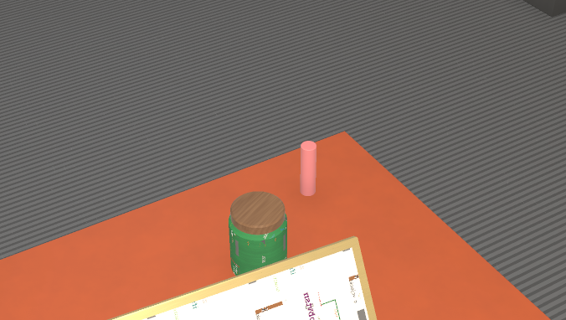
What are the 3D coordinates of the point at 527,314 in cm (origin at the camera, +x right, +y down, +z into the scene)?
(29.5, 18.6, 107.2)

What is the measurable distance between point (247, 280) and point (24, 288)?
378 mm

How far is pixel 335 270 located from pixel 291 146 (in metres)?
1.43

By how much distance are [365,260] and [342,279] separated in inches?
9.61

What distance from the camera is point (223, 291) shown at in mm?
858

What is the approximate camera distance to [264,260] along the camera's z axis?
1077 mm

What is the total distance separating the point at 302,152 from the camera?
3.921 feet

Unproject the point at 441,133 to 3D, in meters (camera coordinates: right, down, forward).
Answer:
(0.423, -0.070, 2.359)

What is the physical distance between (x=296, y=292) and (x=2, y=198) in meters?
1.46

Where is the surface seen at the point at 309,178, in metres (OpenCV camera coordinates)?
(0.037, 0.026, 1.220)

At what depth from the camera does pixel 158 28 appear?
2796mm

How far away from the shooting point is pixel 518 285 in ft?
6.34

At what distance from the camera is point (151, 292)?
3.604ft

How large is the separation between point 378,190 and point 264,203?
23.4cm

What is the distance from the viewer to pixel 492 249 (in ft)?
6.62

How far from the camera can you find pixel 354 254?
0.91 m

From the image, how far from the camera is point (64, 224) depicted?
2082 millimetres
